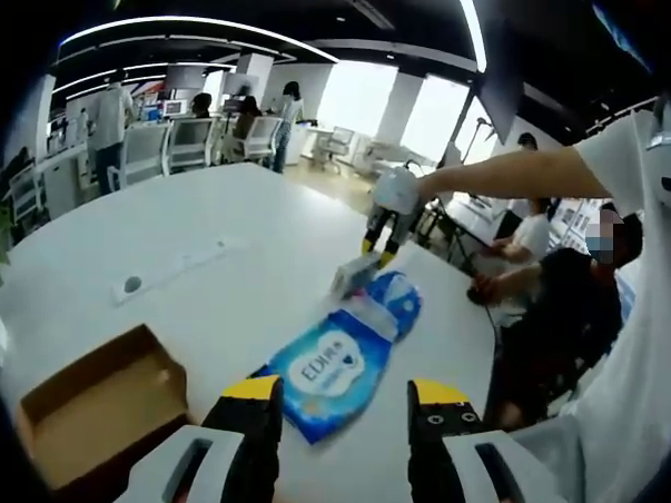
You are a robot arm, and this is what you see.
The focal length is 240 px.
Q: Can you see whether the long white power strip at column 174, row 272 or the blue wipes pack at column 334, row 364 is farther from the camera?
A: The long white power strip.
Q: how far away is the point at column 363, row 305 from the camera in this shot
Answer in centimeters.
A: 36.9 centimeters.
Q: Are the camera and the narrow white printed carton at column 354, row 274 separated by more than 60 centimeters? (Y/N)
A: N.
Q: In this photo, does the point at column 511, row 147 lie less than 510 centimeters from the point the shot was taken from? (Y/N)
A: Y.
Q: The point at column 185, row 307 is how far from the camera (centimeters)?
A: 31.7 centimeters.
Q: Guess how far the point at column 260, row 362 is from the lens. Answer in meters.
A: 0.284 meters.
